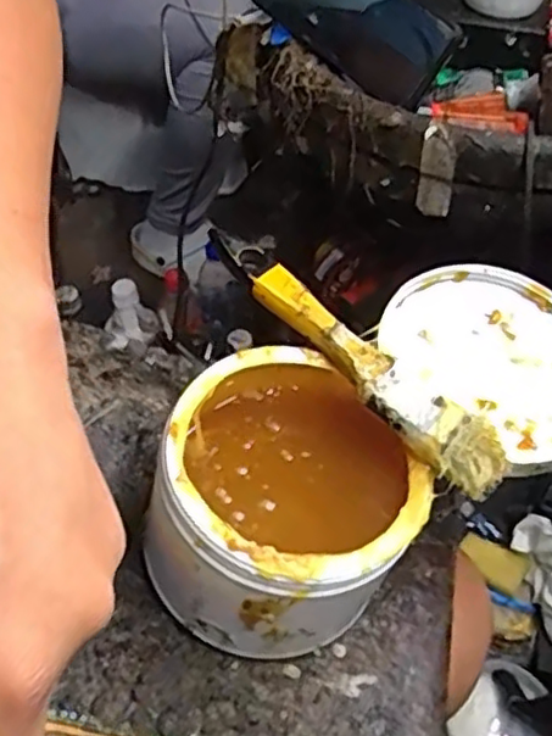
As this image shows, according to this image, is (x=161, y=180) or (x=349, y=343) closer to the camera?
(x=349, y=343)

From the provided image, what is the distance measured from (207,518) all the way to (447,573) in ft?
0.505

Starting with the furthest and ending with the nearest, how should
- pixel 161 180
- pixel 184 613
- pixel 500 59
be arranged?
pixel 161 180 > pixel 500 59 > pixel 184 613

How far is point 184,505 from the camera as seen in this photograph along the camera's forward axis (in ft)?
0.945

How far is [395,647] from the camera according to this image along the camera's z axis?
35.1 centimetres

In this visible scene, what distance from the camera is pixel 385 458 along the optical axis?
1.093 feet

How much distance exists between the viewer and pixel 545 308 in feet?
1.258

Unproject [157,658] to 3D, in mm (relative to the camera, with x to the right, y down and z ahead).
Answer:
(-48, 118, 330)

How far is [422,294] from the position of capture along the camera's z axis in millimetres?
382

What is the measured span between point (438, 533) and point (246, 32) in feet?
1.484

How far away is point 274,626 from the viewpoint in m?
0.306

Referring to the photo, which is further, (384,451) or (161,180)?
(161,180)

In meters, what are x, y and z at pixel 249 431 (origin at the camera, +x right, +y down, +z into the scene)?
(-0.012, 0.028, 0.345)

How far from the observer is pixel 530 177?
0.511 m

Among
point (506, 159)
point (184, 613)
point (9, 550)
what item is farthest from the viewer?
point (506, 159)

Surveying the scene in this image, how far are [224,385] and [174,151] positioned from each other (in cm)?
83.8

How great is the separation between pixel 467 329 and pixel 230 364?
0.406 feet

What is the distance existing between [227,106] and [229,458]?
0.446 m

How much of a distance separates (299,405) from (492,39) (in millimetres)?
378

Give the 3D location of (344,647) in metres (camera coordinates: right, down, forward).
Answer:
(0.030, 0.121, 0.349)

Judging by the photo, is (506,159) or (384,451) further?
(506,159)

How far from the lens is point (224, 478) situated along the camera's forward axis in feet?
1.082

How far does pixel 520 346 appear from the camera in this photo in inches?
14.59
